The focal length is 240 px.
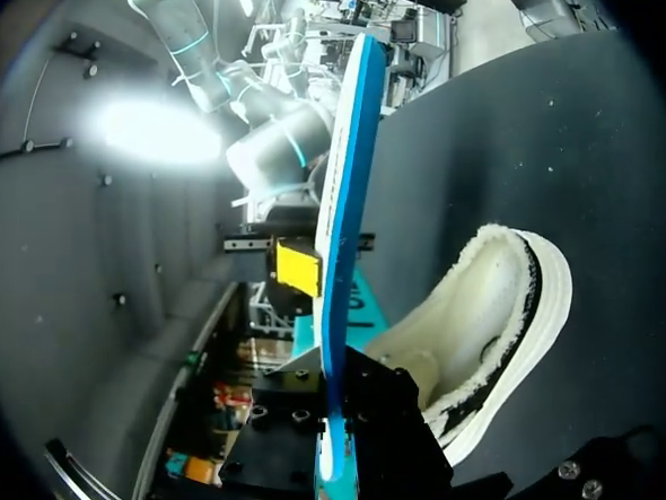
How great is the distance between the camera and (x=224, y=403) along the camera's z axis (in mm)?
2005

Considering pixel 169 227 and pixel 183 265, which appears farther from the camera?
pixel 183 265

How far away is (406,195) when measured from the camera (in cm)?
36.3

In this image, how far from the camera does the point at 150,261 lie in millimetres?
2623

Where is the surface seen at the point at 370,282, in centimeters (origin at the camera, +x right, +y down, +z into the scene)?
(8.4, 7.2, 52.1)

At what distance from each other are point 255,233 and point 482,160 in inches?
8.59

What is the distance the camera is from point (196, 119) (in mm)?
3360

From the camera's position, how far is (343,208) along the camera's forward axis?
0.068 metres

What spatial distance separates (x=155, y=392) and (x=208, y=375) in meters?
1.420

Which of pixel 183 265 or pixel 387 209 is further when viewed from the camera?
pixel 183 265

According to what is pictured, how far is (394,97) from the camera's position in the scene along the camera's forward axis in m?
2.561

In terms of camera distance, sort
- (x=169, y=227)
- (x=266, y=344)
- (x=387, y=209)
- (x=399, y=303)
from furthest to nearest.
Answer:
1. (x=266, y=344)
2. (x=169, y=227)
3. (x=387, y=209)
4. (x=399, y=303)

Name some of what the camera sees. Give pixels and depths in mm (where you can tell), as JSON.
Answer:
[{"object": "fleece-lined shoe", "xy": [484, 314]}, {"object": "insole", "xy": [343, 190], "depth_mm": 67}]

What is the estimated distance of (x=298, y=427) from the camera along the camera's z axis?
0.190 ft

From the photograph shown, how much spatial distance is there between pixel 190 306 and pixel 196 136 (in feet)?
9.834

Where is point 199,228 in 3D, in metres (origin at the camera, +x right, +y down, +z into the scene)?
(-2.922, -0.505, 4.632)

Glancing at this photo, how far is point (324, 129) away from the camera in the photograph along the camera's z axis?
1.086ft

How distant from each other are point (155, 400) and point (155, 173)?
3280mm
